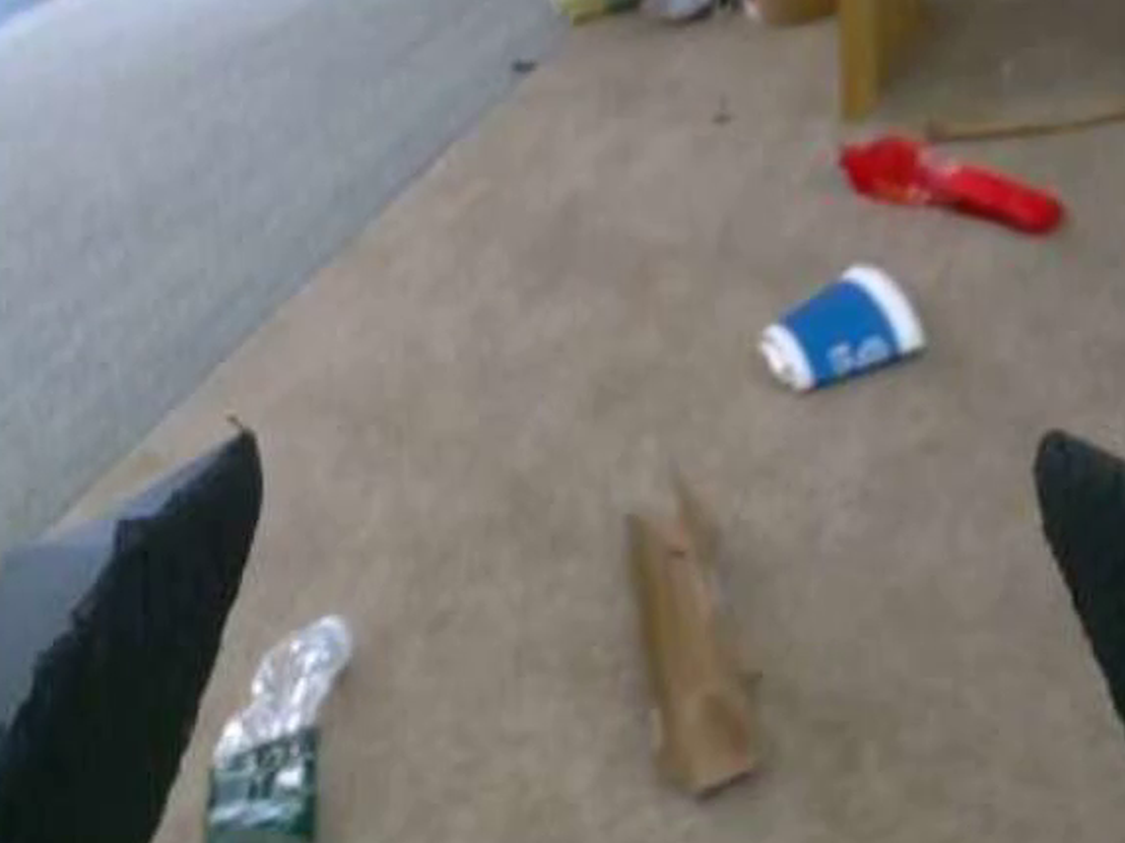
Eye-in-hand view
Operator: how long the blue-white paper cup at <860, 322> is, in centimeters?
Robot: ~12.3 centimeters
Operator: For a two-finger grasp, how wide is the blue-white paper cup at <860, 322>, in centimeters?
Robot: ~7.6 centimeters
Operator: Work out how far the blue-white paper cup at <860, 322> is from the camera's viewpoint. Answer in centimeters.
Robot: ~81.2 centimeters
